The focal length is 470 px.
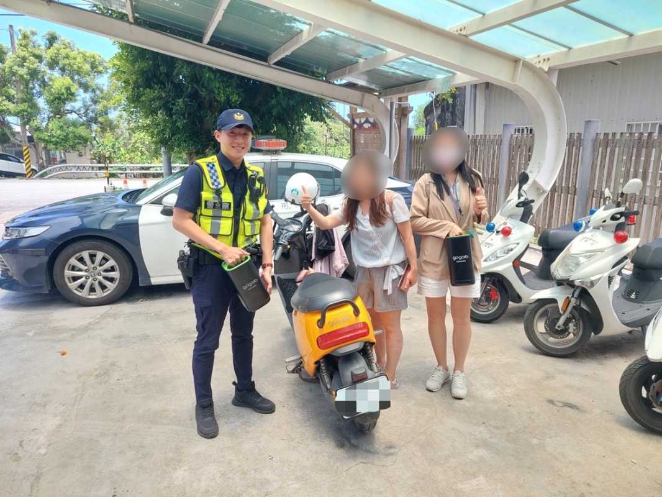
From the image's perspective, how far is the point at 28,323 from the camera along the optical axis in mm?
4461

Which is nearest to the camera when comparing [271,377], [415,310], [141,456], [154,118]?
[141,456]

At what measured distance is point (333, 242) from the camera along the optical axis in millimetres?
3342

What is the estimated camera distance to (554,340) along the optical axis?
3.71 meters

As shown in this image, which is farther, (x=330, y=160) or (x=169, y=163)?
(x=169, y=163)

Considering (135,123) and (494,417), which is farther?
(135,123)

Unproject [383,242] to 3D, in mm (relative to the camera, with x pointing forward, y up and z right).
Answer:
(2832, 36, 316)

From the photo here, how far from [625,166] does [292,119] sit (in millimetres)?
5828

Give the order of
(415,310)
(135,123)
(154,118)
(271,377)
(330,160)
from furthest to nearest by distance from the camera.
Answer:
(135,123) → (154,118) → (330,160) → (415,310) → (271,377)

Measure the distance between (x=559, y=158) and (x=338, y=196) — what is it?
9.56ft

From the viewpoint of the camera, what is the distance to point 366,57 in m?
7.18

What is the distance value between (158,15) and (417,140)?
18.3 feet

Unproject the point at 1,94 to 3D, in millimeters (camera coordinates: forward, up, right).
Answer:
(29203, 9578, -20448)

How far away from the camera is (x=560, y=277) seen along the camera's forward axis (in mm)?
3609

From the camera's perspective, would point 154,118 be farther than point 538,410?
Yes

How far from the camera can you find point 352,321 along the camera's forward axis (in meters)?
2.46

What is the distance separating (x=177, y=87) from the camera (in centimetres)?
848

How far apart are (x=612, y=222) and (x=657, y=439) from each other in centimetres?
168

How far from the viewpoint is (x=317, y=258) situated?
3.39 m

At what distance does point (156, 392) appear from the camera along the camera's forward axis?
3.20 m

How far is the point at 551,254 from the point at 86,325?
14.7ft

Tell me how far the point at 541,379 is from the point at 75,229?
4.45 m

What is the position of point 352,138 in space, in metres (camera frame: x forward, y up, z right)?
(10.23, 2.38, 0.47)
